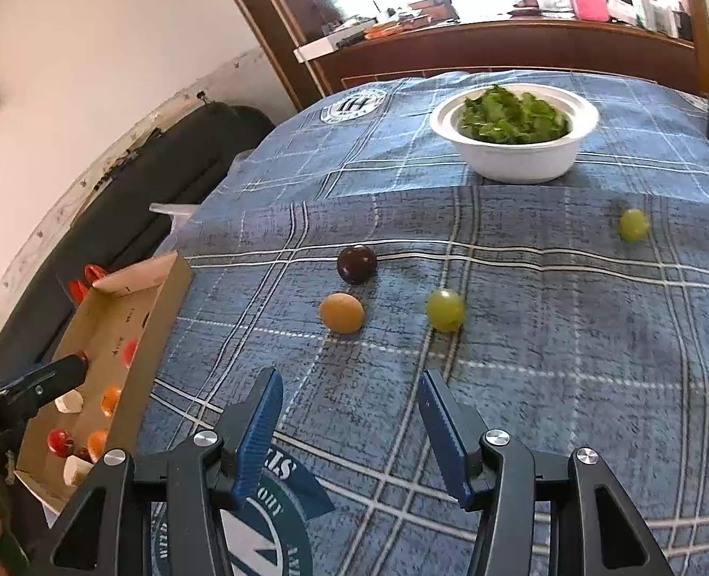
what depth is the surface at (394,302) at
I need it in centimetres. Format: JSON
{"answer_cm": 21.0}
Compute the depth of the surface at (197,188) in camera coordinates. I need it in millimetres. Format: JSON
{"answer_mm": 1088}
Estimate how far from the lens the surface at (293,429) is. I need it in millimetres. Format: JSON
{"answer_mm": 174}
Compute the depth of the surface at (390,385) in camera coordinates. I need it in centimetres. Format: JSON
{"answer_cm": 17.3}
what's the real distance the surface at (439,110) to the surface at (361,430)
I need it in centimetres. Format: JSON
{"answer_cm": 27.5}
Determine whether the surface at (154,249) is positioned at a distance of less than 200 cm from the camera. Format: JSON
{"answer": true}
